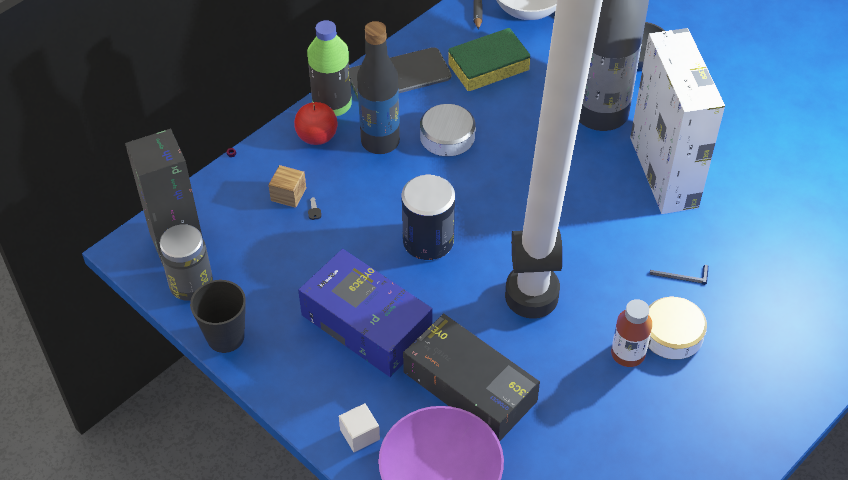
For point (x=402, y=16) versus the block at (x=359, y=427), the deeper object is point (x=402, y=16).
The box at (x=162, y=183) lies at roughly 5.7 feet from the camera.
Of point (x=271, y=438) and point (x=415, y=296), the more distant from the viewpoint is point (x=271, y=438).
